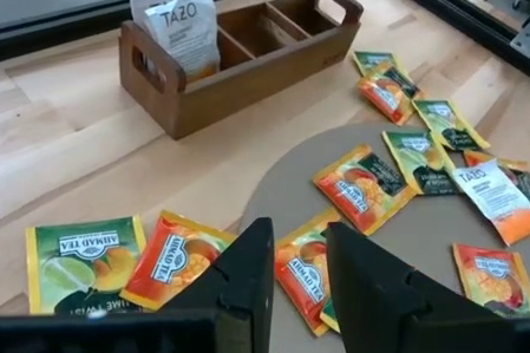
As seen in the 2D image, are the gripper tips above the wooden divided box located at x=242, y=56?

no

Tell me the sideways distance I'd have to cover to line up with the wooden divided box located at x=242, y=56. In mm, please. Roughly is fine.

left 36

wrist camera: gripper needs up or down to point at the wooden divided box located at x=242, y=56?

up

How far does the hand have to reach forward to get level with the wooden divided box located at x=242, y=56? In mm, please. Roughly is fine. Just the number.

255

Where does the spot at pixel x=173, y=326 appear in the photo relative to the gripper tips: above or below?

below

